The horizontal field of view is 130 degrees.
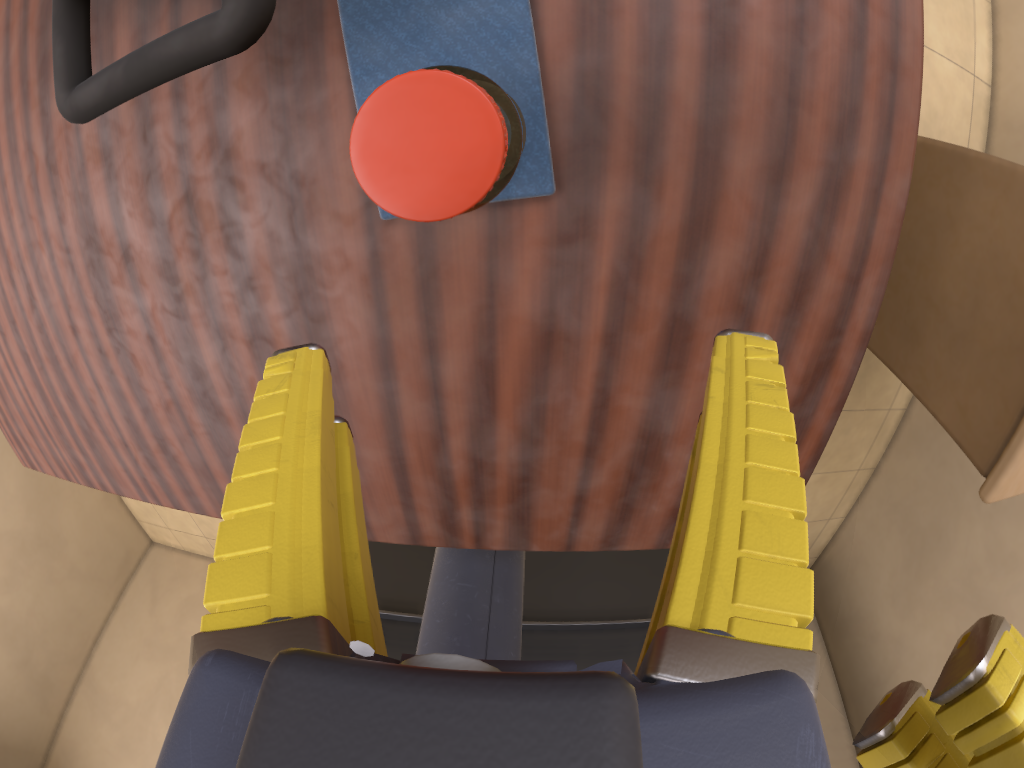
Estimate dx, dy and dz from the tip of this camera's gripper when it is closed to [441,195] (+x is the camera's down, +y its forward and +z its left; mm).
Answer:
(-74, 14, 29)

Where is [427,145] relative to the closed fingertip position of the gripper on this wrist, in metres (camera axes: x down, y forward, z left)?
(-0.091, 0.003, 0.034)

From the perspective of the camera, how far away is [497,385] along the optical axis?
1.198 ft

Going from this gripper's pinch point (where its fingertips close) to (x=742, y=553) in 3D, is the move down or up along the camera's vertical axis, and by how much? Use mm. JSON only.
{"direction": "down", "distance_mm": 25}

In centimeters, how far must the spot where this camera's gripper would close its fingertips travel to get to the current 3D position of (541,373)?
21.1

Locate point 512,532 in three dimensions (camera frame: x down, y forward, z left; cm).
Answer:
(16.1, 47.1, -0.1)

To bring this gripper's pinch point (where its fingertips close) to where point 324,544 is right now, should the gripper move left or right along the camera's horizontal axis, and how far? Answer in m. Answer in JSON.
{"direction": "left", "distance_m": 0.036}

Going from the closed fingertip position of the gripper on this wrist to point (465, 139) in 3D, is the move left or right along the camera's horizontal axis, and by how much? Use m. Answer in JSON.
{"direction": "left", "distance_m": 0.019}

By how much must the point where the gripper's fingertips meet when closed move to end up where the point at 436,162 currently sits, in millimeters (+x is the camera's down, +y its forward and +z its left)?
(-85, 7, 31)

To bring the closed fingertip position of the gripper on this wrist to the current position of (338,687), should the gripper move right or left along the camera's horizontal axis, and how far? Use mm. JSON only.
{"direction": "left", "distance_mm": 16}

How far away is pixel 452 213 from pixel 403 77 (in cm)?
5.7

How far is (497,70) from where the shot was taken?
228 millimetres

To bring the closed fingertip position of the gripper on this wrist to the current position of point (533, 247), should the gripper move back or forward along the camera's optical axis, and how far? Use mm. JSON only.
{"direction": "forward", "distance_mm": 153}

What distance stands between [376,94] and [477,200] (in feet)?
0.190

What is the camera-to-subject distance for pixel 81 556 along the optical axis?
4.737ft

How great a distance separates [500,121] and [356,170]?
59 millimetres

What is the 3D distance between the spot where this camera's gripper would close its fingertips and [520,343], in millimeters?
199

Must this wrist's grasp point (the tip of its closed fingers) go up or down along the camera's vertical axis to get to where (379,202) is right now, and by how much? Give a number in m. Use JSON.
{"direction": "up", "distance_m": 0.074}

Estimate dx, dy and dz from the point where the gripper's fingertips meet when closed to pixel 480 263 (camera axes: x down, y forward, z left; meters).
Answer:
(-0.087, 0.162, 0.024)

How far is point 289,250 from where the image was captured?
1.002ft
